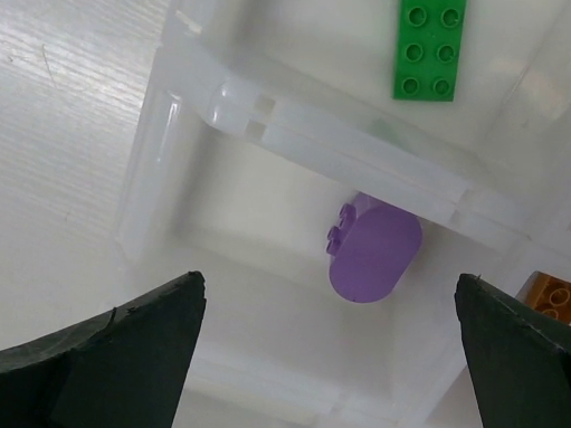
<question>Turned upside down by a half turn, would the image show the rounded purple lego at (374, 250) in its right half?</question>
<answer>no</answer>
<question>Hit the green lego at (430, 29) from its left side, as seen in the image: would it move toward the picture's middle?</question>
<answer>no</answer>
